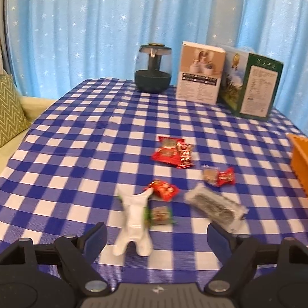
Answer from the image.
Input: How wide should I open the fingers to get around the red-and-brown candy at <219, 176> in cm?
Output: 2.9
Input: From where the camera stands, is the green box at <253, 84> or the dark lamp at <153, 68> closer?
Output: green box
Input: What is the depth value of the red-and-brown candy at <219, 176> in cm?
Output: 33.1
